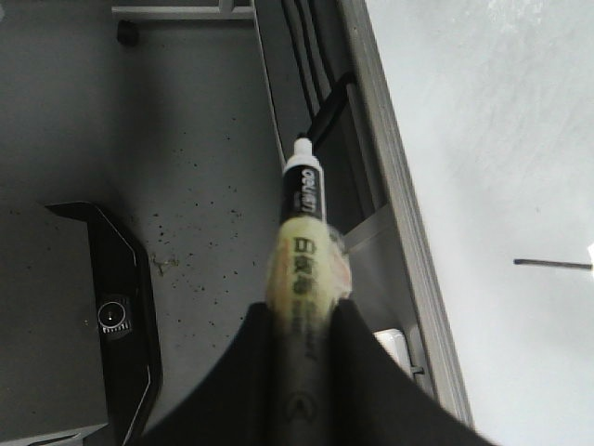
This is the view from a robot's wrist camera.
<question>Where in the image can you see a marker?</question>
<answer>column 302, row 233</answer>
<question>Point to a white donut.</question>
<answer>Not found</answer>
<question>Tell me the distance from the camera to the whiteboard near column 501, row 139. A rough figure will do. Don't use digits.</question>
<answer>Eleven inches</answer>
<question>I'm checking: point column 487, row 390 further than 20 inches from the camera? (Y/N)</question>
<answer>N</answer>
